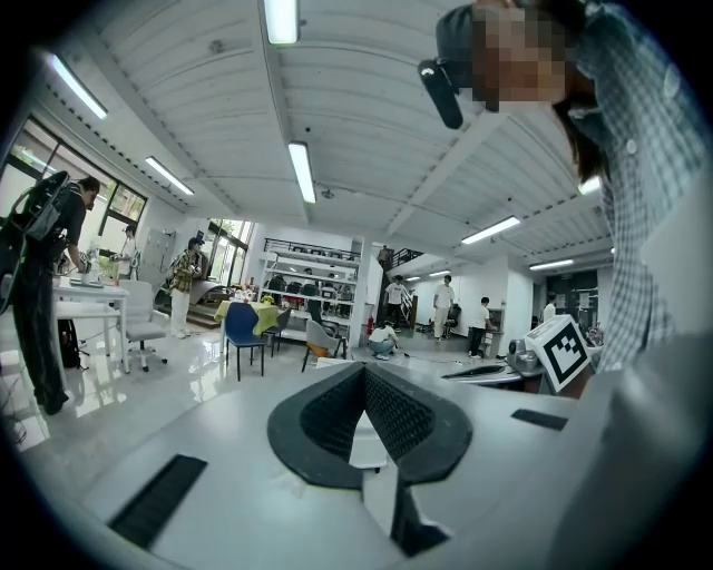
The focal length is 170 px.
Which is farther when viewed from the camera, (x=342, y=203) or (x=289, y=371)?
(x=342, y=203)

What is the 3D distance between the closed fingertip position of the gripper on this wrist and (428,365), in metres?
3.40

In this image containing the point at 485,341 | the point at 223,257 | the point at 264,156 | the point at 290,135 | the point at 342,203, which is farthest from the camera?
the point at 223,257

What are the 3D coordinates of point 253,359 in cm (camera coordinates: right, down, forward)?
(-154.0, 109.3, 205.6)

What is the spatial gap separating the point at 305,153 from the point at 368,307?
4.63 meters

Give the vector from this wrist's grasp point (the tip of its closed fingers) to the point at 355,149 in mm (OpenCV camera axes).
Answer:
(-68, -1694, 1636)

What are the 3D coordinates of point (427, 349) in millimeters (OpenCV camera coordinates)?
(1717, 1710, 4026)

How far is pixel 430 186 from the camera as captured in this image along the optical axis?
2.01 m

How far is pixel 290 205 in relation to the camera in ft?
10.30

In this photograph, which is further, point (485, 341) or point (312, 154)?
point (485, 341)

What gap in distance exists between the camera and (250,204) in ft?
10.26

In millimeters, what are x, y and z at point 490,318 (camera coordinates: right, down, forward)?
(3478, 964, 3808)

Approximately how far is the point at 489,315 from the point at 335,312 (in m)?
4.11

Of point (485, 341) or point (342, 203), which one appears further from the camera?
point (485, 341)

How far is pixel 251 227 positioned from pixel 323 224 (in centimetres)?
347.5

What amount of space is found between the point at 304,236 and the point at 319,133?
4326 mm

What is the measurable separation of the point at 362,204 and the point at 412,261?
3.58 m

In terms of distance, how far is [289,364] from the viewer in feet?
7.12

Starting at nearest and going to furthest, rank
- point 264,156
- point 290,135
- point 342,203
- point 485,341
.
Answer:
point 290,135, point 264,156, point 342,203, point 485,341

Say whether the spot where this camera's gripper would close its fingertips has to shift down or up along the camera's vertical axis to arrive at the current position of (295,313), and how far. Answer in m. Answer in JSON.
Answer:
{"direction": "down", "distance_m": 0.558}

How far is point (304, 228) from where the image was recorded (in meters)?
3.76

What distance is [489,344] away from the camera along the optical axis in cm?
341.1

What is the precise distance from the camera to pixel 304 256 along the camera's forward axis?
331.6 centimetres

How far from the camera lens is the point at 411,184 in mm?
2237

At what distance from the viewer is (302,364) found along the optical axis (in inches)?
89.48

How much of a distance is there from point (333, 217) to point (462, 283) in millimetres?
4471

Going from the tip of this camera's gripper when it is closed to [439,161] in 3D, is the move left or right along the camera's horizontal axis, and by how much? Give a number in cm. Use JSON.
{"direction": "right", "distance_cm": 96.4}
